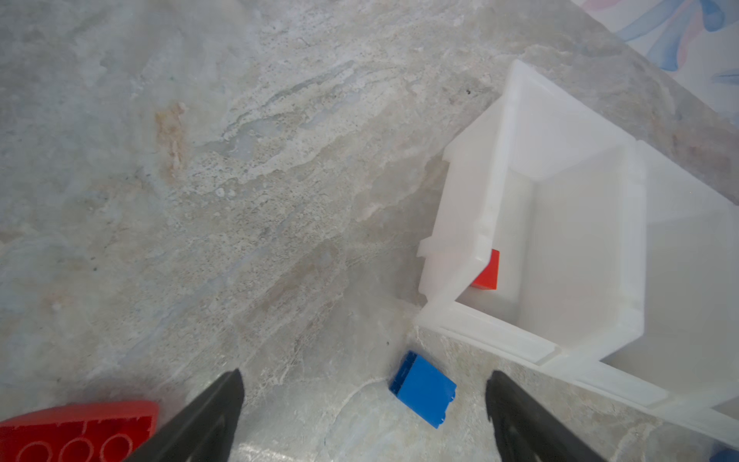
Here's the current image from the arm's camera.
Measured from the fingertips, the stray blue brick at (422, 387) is 4.3in away.
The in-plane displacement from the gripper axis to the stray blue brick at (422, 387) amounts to 1.6in to the right and 3.3in down.
